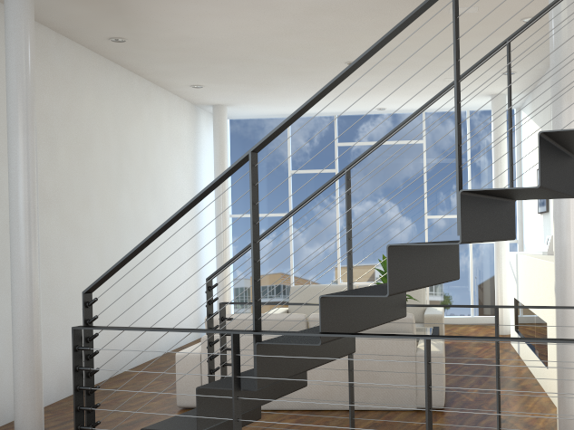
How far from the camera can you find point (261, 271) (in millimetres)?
9371

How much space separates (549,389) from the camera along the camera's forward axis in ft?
15.7

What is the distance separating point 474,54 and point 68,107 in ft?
9.88

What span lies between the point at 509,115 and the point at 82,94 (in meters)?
3.49

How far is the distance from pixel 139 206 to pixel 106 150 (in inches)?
29.7

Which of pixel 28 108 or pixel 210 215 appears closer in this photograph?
pixel 28 108

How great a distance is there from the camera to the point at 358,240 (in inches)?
361

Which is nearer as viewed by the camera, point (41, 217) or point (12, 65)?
point (12, 65)

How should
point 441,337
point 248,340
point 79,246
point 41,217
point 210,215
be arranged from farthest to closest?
point 210,215
point 79,246
point 41,217
point 248,340
point 441,337

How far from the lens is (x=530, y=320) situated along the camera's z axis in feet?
19.3

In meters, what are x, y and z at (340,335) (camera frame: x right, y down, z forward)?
(0.17, 0.39, 2.58)

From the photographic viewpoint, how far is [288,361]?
3.01 metres

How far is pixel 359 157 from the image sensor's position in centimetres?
356

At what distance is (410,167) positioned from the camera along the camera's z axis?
358 inches

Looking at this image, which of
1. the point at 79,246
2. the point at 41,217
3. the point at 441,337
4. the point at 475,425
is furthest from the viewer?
the point at 79,246

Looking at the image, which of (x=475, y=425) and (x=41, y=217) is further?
(x=41, y=217)

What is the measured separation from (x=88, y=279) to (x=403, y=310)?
3009 millimetres

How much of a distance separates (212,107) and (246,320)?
406 centimetres

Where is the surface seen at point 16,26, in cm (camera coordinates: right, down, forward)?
(-141, -99, 438)

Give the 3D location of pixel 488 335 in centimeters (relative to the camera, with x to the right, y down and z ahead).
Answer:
(200, 120, 782)

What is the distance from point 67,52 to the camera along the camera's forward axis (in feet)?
18.4

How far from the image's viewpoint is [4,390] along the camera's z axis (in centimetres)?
466

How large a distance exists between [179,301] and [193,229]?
0.85m
